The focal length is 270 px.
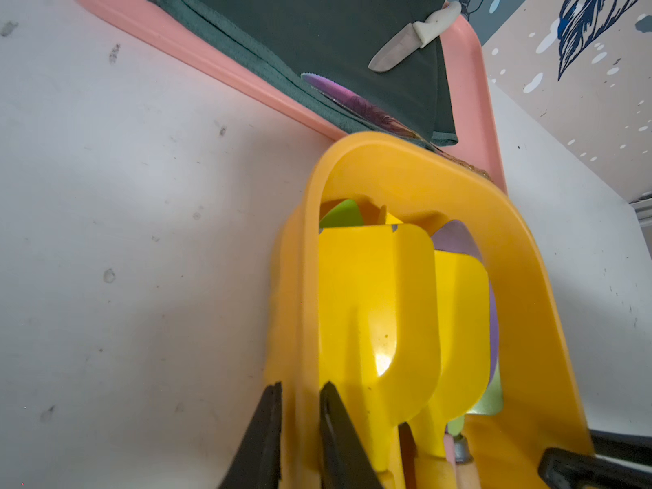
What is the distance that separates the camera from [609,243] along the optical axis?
472 mm

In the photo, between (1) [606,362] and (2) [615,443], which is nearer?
(2) [615,443]

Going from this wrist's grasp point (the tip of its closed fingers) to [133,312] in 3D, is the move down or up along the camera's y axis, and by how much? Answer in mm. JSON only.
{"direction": "up", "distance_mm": 22}

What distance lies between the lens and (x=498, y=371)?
0.19 meters

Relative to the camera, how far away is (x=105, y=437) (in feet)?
0.31

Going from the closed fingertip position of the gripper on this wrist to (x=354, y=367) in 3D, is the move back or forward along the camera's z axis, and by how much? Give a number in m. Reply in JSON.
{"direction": "forward", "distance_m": 0.019}

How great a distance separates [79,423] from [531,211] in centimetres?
43.3

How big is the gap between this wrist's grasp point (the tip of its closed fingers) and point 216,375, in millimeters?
47

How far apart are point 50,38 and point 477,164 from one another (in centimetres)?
33.7

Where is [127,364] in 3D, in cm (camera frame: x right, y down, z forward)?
(-7.9, 4.5, 10.2)

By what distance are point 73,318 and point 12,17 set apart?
0.13m

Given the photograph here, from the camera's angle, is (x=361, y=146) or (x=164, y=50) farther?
(x=164, y=50)

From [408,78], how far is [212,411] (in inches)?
11.06

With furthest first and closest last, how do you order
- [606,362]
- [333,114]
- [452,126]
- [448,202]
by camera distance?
[606,362] > [452,126] > [333,114] > [448,202]

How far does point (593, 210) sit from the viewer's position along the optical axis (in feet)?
1.56

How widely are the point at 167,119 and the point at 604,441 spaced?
26.8 centimetres

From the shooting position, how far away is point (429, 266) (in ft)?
0.42

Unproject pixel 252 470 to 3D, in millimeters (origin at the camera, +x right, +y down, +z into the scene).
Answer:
(-17, 47, 60)

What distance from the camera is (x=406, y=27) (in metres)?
0.28

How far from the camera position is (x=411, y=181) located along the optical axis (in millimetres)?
147

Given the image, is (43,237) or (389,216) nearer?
(43,237)

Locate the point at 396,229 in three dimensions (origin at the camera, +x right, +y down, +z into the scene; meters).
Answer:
(0.032, -0.007, 0.132)

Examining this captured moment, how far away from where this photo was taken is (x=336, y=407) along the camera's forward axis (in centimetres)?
8.2

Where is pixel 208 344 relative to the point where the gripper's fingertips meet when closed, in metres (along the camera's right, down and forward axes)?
(-0.045, -0.007, 0.024)

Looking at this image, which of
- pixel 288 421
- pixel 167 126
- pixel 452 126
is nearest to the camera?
pixel 288 421

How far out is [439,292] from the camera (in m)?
0.15

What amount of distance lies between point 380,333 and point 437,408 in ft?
0.16
